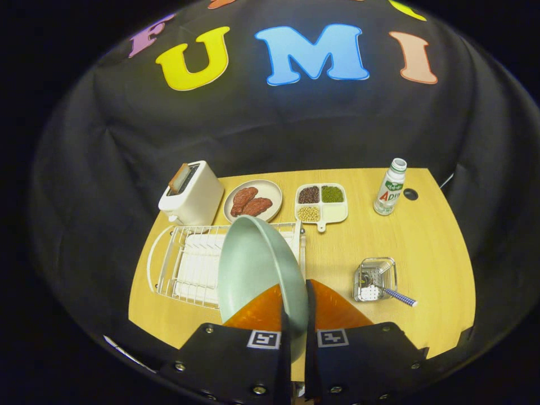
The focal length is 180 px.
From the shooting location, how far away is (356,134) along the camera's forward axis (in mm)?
607

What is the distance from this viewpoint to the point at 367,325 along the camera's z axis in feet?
0.210

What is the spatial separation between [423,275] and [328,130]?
0.636 meters

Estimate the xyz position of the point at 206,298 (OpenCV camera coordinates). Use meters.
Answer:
(-0.188, 0.296, 0.424)

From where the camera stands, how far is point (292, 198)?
1.962 feet

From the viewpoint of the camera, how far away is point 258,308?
0.095 meters

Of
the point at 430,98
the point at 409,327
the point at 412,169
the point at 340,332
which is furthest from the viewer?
the point at 412,169

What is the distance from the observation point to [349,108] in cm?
53.2

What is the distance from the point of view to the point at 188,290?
44.9 cm

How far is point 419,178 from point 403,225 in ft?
0.946

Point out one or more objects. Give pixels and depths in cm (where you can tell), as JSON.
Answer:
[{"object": "light wooden bench", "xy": [413, 242], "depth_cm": 38.2}, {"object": "white toaster", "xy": [191, 194], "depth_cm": 50.1}, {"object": "small clear square basket", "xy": [375, 278]}, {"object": "pale green round plate", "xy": [256, 270], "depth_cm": 21.5}, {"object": "white wire dish rack", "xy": [183, 264]}, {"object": "blue-and-white checked handle", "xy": [394, 294]}]

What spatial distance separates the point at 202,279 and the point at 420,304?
58.3cm

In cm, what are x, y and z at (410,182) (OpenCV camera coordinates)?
(51.1, -9.3, 53.0)

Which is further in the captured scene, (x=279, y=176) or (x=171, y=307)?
(x=279, y=176)

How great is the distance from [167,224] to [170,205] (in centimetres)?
24.5

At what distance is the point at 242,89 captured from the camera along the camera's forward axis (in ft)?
1.686

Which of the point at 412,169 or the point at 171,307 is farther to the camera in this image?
the point at 412,169

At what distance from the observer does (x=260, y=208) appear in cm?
57.3
